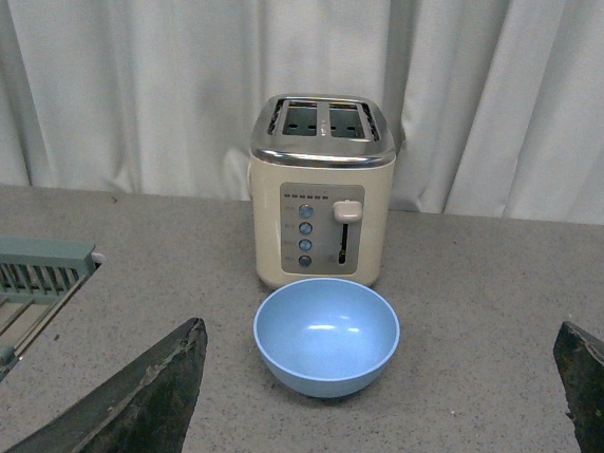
Question: Looking at the image, how far left or right of the fingertips is the blue bowl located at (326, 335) (centimeters)?
Answer: 2.1 cm left

Question: fingertips to the blue bowl, forward component along the gripper's axis only (centimeters)?
Answer: 26.9 cm

Question: Which direction, up or down in its own view, must the hand go to point right at the blue bowl?
Answer: down

